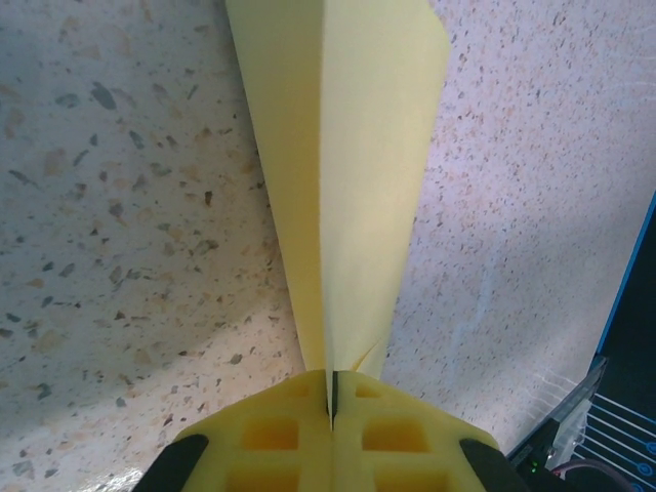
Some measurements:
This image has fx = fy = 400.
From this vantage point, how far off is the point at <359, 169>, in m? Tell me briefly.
Depth: 0.107 metres.
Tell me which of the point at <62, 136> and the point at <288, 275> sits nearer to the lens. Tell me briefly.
Looks like the point at <62, 136>.
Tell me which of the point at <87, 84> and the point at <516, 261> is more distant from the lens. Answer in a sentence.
The point at <516, 261> is the more distant one.
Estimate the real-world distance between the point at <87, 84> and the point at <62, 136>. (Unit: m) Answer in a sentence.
They're about 0.011 metres apart.
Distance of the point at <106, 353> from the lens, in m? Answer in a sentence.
It's 0.089 metres away.
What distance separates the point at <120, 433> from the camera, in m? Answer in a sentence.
That's 0.097 metres.
